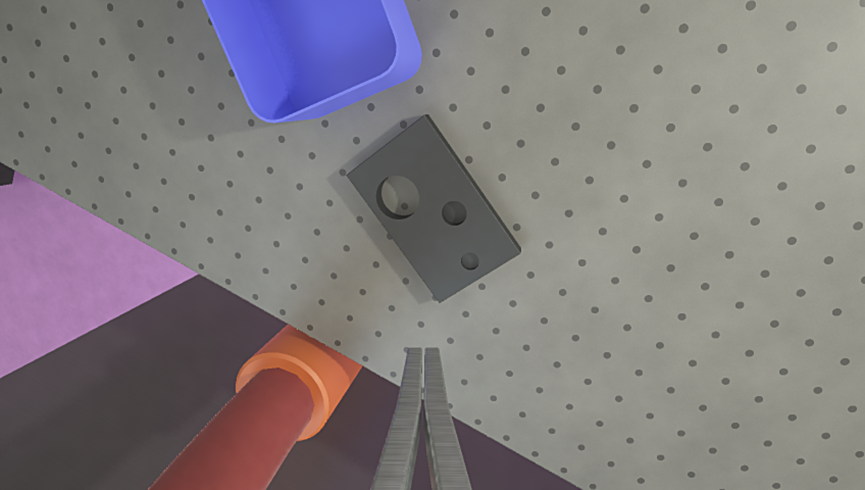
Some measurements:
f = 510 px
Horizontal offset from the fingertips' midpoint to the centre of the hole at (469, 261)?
4.9 centimetres

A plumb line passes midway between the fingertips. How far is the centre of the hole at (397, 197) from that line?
7.2 centimetres

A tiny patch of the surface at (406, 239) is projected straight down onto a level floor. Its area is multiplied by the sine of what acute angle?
90°

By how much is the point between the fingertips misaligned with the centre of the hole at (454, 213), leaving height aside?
3.0 centimetres

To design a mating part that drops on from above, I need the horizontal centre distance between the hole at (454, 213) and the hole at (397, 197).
4.5 centimetres

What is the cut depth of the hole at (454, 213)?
0.8 centimetres

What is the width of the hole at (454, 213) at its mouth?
1.9 centimetres

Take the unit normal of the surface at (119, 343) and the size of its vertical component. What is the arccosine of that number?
90°

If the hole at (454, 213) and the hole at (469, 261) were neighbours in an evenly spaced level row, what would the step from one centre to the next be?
3.9 centimetres

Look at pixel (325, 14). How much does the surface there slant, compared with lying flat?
0°

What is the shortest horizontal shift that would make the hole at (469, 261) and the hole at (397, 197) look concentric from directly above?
7.3 centimetres

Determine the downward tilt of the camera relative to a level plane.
70°

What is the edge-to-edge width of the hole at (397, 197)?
3.4 centimetres

